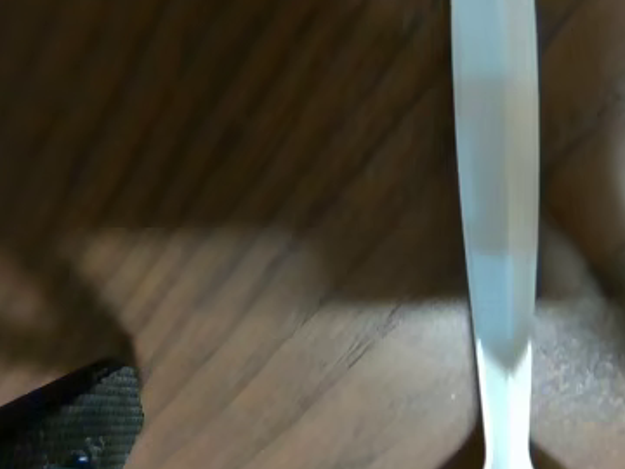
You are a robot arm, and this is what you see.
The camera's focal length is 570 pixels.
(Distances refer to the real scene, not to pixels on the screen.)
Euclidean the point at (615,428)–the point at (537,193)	5 cm
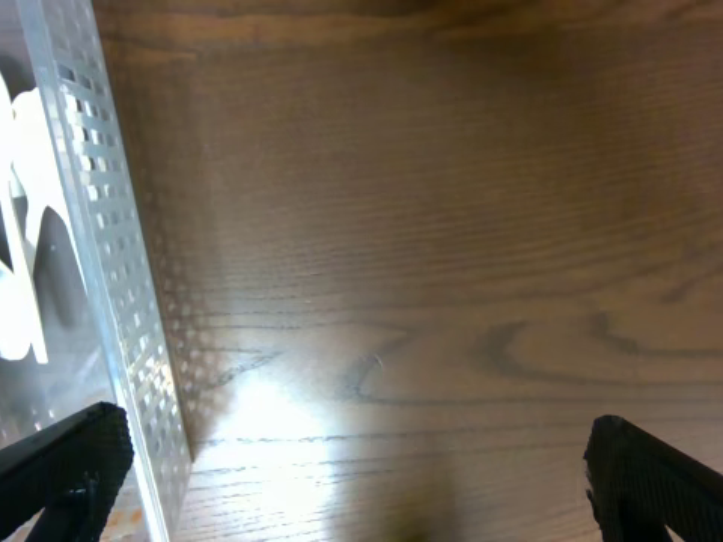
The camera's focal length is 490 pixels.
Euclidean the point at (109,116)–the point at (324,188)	13 cm
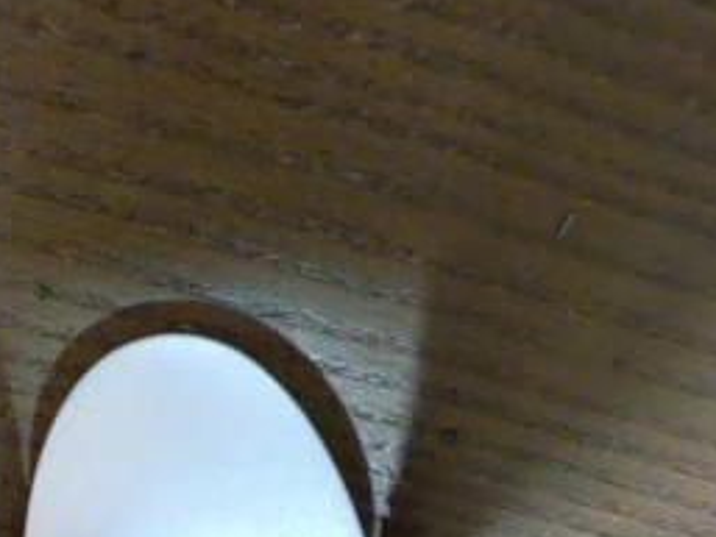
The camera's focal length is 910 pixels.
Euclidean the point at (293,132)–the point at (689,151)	3 cm
